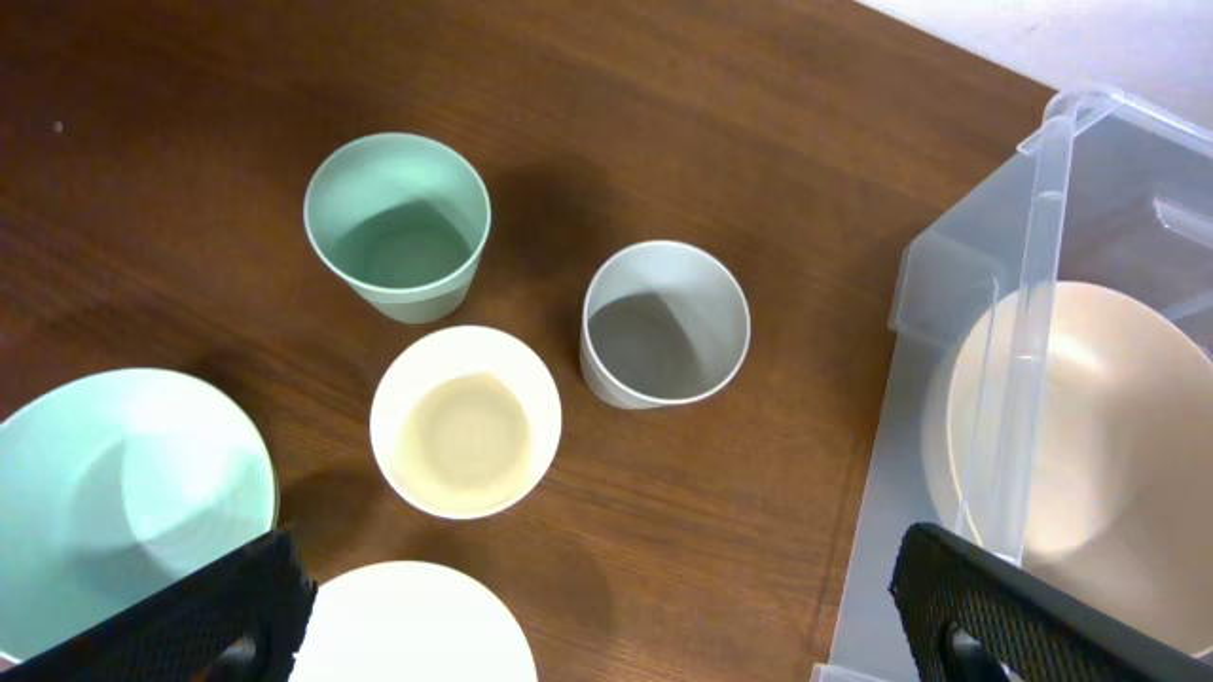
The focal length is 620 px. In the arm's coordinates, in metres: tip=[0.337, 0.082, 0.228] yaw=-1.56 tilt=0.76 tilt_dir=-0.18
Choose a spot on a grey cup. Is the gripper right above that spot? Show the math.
Grey cup: at (664, 323)
Going straight down, the gripper lands at: (524, 534)
Offset right in the picture ≈ 0.073 m
Offset up in the picture ≈ 0.116 m
Picture right, in the arm's axes = (cos(yaw), sin(yaw)) = (cos(-1.56), sin(-1.56)) = (0.011, -1.000)
Picture up, in the arm's axes = (-sin(yaw), cos(yaw)) = (1.000, 0.011)
Move = offset right × picture right + offset up × picture up = 0.073 × (0.011, -1.000) + 0.116 × (1.000, 0.011) = (0.117, -0.072) m
Goal = tip + move = (0.337, 0.082) + (0.117, -0.072) = (0.454, 0.010) m
Distance to move = √(0.117² + (-0.072)²) = 0.137 m
Lined up (within 0.02 m)? 0.137 ≥ 0.02, so no
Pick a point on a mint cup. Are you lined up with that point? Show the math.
Mint cup: at (400, 226)
Going straight down, the gripper lands at: (524, 534)
Offset right in the picture ≈ -0.075 m
Offset up in the picture ≈ 0.161 m
Picture right, in the arm's axes = (cos(yaw), sin(yaw)) = (cos(-1.56), sin(-1.56)) = (0.011, -1.000)
Picture up, in the arm's axes = (-sin(yaw), cos(yaw)) = (1.000, 0.011)
Move = offset right × picture right + offset up × picture up = -0.075 × (0.011, -1.000) + 0.161 × (1.000, 0.011) = (0.160, 0.077) m
Goal = tip + move = (0.337, 0.082) + (0.160, 0.077) = (0.497, 0.159) m
Distance to move = √(0.160² + 0.077²) = 0.178 m
Lined up (within 0.02 m)? 0.178 ≥ 0.02, so no
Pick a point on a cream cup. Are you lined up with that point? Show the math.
Cream cup: at (465, 421)
Going straight down, the gripper lands at: (524, 534)
Offset right in the picture ≈ -0.034 m
Offset up in the picture ≈ 0.056 m
Picture right, in the arm's axes = (cos(yaw), sin(yaw)) = (cos(-1.56), sin(-1.56)) = (0.011, -1.000)
Picture up, in the arm's axes = (-sin(yaw), cos(yaw)) = (1.000, 0.011)
Move = offset right × picture right + offset up × picture up = -0.034 × (0.011, -1.000) + 0.056 × (1.000, 0.011) = (0.056, 0.035) m
Goal = tip + move = (0.337, 0.082) + (0.056, 0.035) = (0.393, 0.117) m
Distance to move = √(0.056² + 0.035²) = 0.066 m
Lined up (within 0.02 m)? 0.066 ≥ 0.02, so no
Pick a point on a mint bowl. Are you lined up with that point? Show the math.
Mint bowl: at (124, 501)
Going straight down, the gripper lands at: (524, 534)
Offset right in the picture ≈ -0.192 m
Offset up in the picture ≈ 0.013 m
Picture right, in the arm's axes = (cos(yaw), sin(yaw)) = (cos(-1.56), sin(-1.56)) = (0.011, -1.000)
Picture up, in the arm's axes = (-sin(yaw), cos(yaw)) = (1.000, 0.011)
Move = offset right × picture right + offset up × picture up = -0.192 × (0.011, -1.000) + 0.013 × (1.000, 0.011) = (0.011, 0.192) m
Goal = tip + move = (0.337, 0.082) + (0.011, 0.192) = (0.348, 0.274) m
Distance to move = √(0.011² + 0.192²) = 0.192 m
Lined up (within 0.02 m)? 0.192 ≥ 0.02, so no
